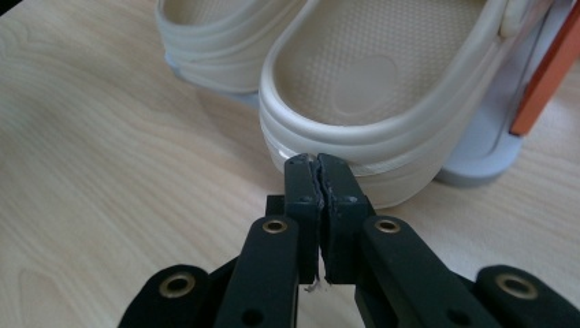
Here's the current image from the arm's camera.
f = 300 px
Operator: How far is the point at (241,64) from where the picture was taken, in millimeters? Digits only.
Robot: 166
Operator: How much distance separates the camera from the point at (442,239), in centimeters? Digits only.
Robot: 13.8
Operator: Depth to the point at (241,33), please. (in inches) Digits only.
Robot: 6.0
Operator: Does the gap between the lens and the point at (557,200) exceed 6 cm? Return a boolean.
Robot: True
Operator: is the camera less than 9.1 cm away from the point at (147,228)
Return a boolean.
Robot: False
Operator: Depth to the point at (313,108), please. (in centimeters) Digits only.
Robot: 13.6
